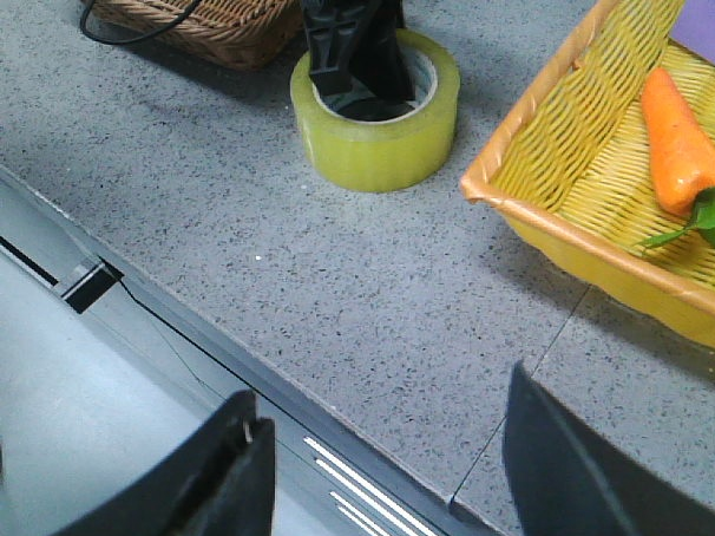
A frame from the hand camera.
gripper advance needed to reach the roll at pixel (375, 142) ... 0.26 meters
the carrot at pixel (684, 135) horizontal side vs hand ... right
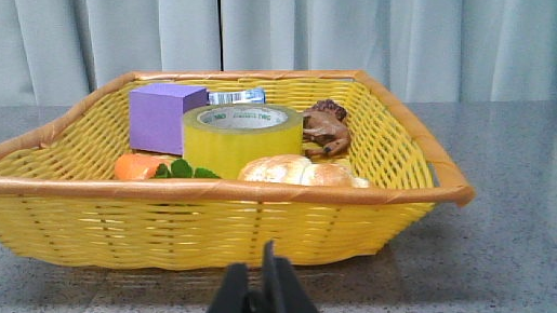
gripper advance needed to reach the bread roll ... 0.21 meters
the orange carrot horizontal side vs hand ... left
